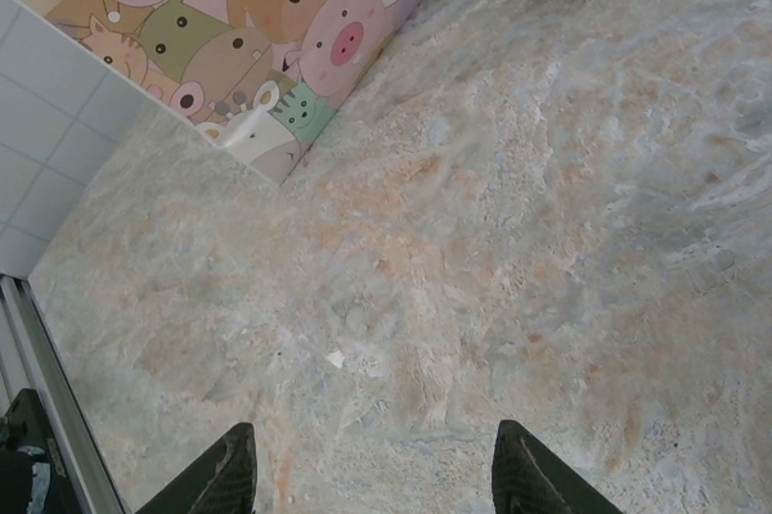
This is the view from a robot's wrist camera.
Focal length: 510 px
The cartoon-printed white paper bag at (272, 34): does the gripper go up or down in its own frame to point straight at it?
For pointing at the cartoon-printed white paper bag at (272, 34), the required vertical shift in the tool frame is up.
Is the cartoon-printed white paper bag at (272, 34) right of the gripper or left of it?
The cartoon-printed white paper bag at (272, 34) lies to the gripper's left.
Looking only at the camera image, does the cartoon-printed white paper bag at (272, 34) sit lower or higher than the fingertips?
The cartoon-printed white paper bag at (272, 34) is higher in the camera image.
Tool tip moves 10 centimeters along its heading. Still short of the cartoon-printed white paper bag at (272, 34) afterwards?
Yes
